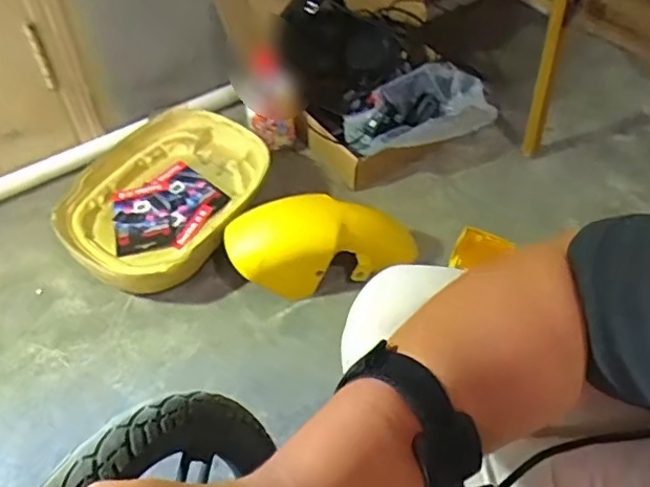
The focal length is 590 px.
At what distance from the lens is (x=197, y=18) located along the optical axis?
3.834ft

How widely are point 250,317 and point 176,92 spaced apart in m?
0.592

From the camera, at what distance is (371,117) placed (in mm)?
1189

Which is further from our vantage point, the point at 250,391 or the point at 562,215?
the point at 562,215

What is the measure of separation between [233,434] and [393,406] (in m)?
0.421

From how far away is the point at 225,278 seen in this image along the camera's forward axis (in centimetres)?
106.2

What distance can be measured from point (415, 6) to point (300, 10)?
0.952 feet

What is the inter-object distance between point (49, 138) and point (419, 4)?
80.0 centimetres

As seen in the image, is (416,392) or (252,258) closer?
(416,392)

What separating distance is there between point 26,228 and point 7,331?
0.201m

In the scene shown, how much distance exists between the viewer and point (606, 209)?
118.6cm

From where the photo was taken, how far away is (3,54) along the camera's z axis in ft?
3.291

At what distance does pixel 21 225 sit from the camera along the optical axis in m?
1.090

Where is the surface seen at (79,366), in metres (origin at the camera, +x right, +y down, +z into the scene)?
(-0.386, 0.192, 0.927)

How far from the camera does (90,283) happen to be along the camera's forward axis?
3.389 feet

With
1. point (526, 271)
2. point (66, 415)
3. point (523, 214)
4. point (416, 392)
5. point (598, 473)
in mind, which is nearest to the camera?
point (416, 392)

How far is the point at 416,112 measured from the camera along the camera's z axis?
1194 mm

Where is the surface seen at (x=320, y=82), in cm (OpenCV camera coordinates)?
(-1.0, -33.9, 124.2)

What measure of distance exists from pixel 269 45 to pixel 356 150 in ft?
0.921

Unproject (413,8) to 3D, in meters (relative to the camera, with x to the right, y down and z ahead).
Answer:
(0.190, -0.504, 1.272)

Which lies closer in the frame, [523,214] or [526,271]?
[526,271]

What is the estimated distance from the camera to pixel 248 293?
3.328ft

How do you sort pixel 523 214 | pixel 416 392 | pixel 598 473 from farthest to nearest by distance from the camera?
pixel 523 214 → pixel 598 473 → pixel 416 392
